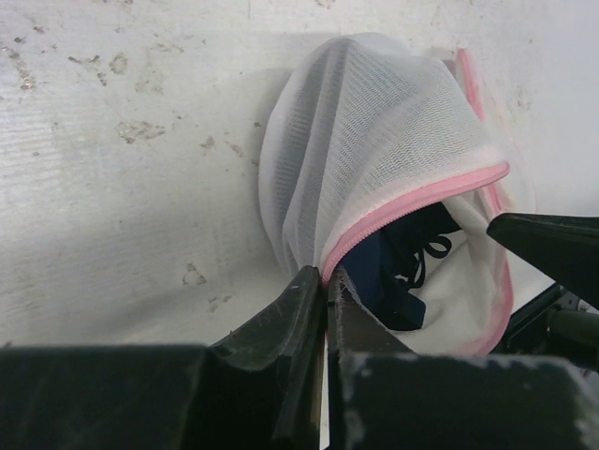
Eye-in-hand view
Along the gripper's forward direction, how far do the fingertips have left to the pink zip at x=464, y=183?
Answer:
0.021 m
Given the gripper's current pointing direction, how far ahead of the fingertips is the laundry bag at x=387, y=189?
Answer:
0.015 m
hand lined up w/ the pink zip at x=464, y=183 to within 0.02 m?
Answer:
No
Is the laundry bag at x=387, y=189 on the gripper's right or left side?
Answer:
Right
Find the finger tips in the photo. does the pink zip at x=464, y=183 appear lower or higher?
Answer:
Higher
